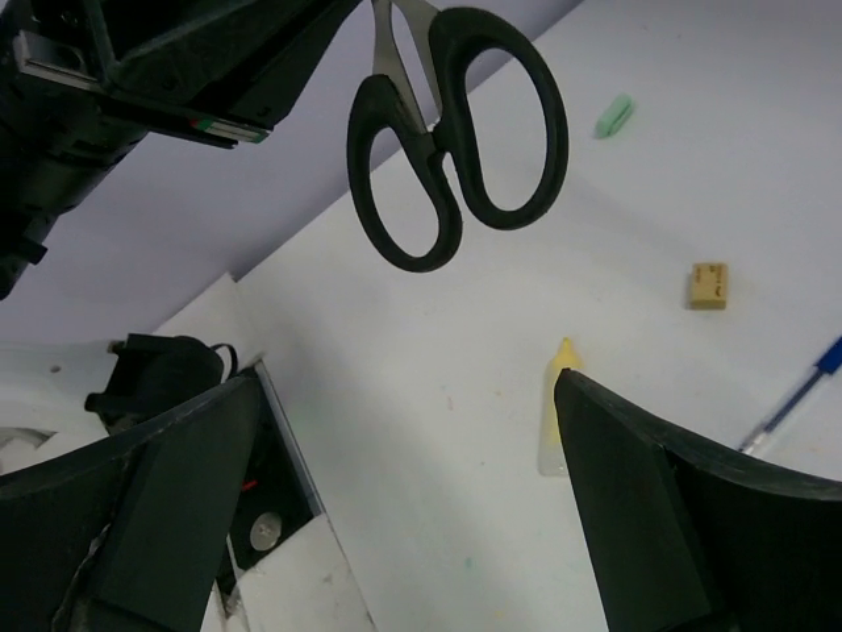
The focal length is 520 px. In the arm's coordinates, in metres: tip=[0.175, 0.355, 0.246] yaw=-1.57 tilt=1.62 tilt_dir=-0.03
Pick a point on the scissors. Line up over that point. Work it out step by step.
Scissors: at (451, 36)
Spot straight below the gripper: (584, 590)
Gap right in the picture ≈ 0.047 m, after correcting for the viewing angle (in raw pixels, the point is left of the landing spot)
Gap up in the picture ≈ 0.036 m
Picture right, in the arm's axes = (cos(yaw), sin(yaw)) = (cos(-1.57), sin(-1.57)) = (0.001, -1.000)
Picture up, in the arm's axes = (-sin(yaw), cos(yaw)) = (1.000, 0.001)
Move = gap right × picture right + gap up × picture up = 0.047 × (0.001, -1.000) + 0.036 × (1.000, 0.001) = (0.036, -0.047) m
Goal = tip + move = (0.175, 0.355) + (0.036, -0.047) = (0.211, 0.308) m
Distance to move = √(0.036² + (-0.047)²) = 0.059 m
Lined up before moving (within 0.02 m)? 0.059 ≥ 0.02, so no
